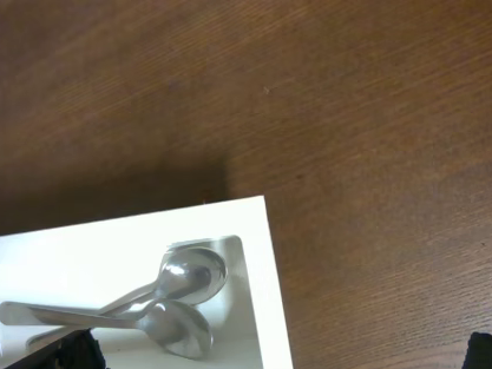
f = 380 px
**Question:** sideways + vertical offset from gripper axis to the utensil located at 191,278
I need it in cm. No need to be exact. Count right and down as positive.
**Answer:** -6, 9

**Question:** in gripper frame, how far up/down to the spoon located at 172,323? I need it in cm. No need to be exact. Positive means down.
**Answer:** 12

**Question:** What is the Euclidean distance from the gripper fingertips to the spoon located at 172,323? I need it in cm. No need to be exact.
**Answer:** 20

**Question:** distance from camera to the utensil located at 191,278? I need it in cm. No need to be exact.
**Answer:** 27

